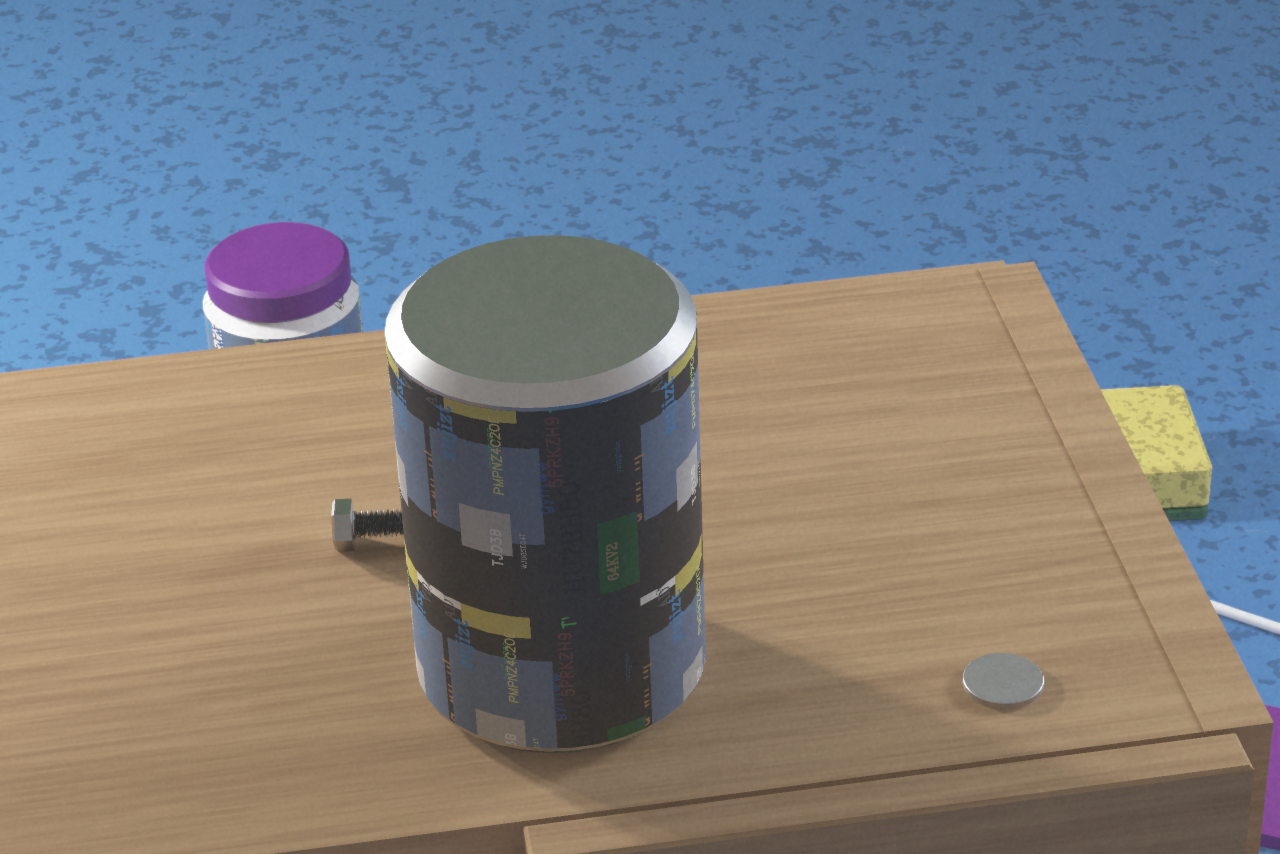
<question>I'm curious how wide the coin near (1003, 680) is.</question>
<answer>~2.0 cm</answer>
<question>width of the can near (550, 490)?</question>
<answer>~7.2 cm</answer>
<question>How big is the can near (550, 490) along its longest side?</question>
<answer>~12.7 cm</answer>
